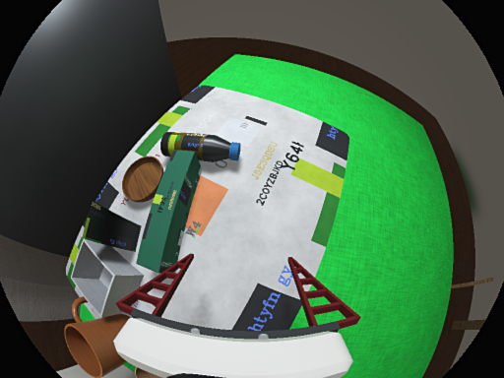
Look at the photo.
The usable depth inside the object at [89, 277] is 2.6 inches.
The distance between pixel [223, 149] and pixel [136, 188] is 7.0 inches.
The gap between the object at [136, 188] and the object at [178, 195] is 1.0 inches.
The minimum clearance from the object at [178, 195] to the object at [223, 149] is 0.3 inches.
